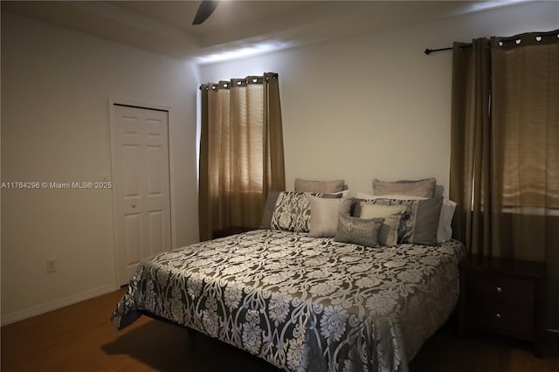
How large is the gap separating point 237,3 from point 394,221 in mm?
2251

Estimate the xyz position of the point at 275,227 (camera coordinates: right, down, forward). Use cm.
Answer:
(-4, 39, 353)

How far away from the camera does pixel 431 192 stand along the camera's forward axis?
10.0 ft

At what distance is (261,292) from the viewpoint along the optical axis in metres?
1.94

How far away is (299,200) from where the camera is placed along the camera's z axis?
350 centimetres

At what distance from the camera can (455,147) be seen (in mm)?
2994

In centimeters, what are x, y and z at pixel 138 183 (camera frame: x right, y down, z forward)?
(-152, -2, 403)

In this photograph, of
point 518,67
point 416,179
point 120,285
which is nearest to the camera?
point 518,67

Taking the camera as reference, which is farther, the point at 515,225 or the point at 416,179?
the point at 416,179

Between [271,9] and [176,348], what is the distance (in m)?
2.88

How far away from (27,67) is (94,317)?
2171mm

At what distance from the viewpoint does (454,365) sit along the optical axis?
2.31m

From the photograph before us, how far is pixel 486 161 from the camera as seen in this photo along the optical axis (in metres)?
2.84

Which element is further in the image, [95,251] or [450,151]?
[95,251]

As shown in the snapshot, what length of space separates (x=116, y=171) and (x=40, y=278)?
1.17m

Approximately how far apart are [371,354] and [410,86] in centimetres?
247

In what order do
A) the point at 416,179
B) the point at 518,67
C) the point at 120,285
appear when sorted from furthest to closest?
the point at 120,285, the point at 416,179, the point at 518,67

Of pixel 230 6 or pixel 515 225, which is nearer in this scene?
pixel 515 225

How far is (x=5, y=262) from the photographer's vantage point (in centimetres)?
302

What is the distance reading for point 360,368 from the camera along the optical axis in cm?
159

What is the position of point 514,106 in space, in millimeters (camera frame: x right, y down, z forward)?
(1735, -582, 2752)

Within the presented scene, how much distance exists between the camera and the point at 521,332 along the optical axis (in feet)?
8.02

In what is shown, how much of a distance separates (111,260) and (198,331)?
202 centimetres
